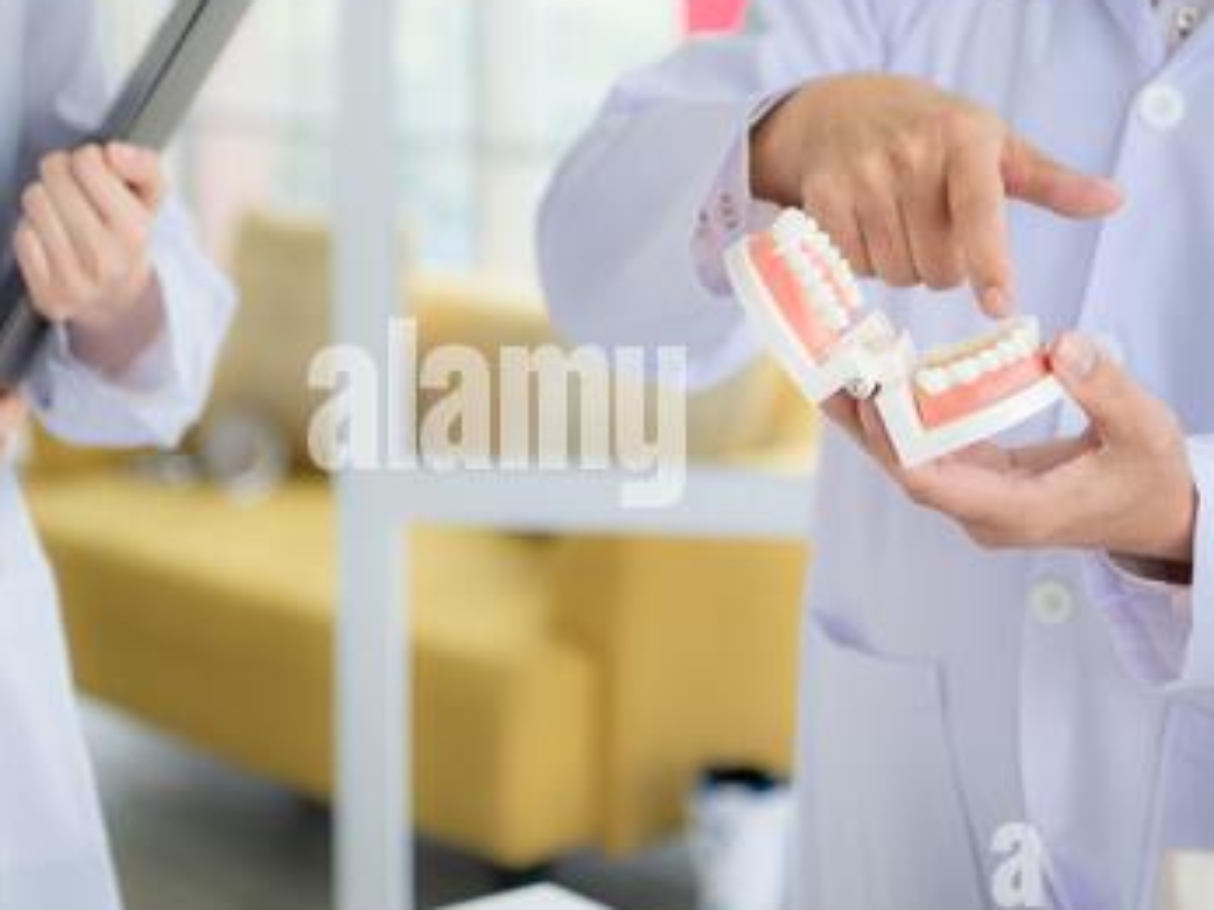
### distance the dental jaw model at pixel x=883, y=355 and the white bottle at pixel x=743, y=859
Use metres.
1.24

### which one closer to camera, point x=1054, y=845 or the white bottle at pixel x=743, y=859?
point x=1054, y=845

### Which one is less deep in the scene, point x=526, y=729 or point x=1135, y=47?
point x=1135, y=47

### How far away from the viewer does the dental jaw model at pixel x=883, y=355 sit, in metres?
1.41

